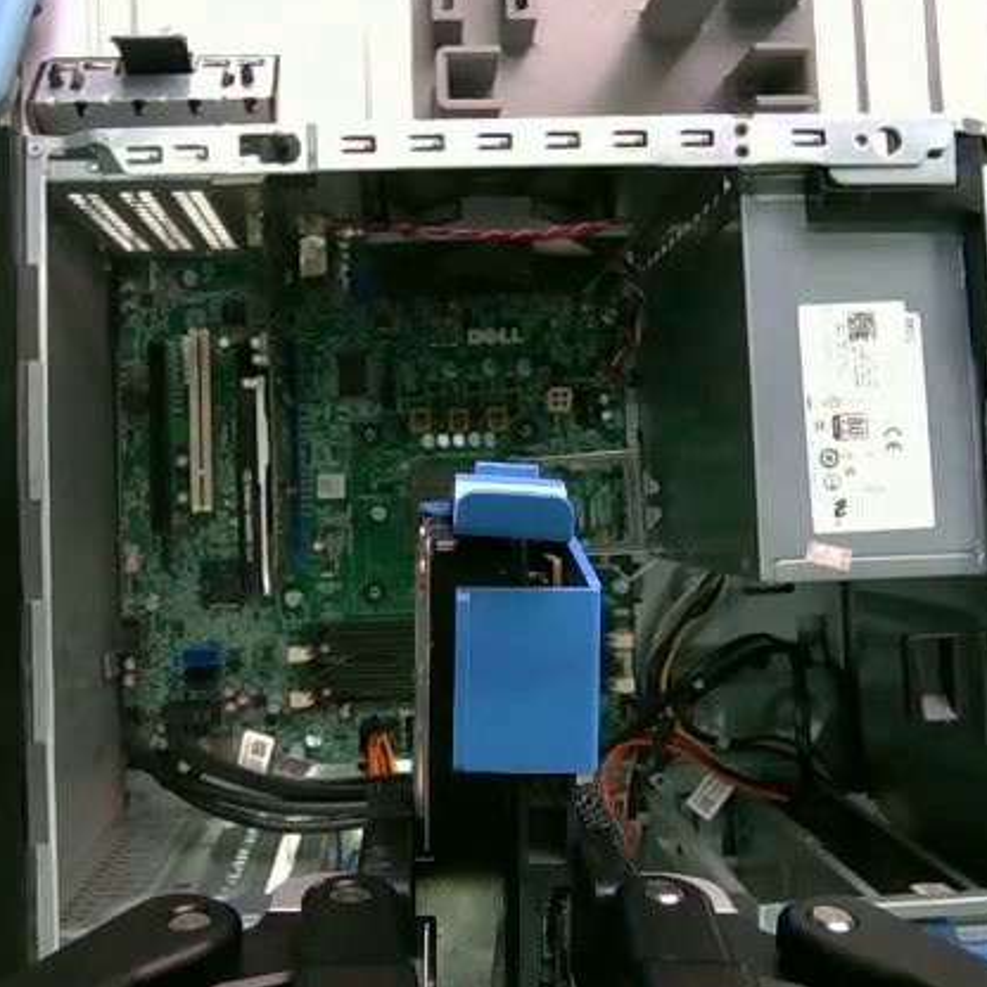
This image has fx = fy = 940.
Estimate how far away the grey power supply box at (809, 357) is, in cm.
32.0
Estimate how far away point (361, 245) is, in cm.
32.3
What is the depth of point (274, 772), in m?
0.381
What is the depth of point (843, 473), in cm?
31.6
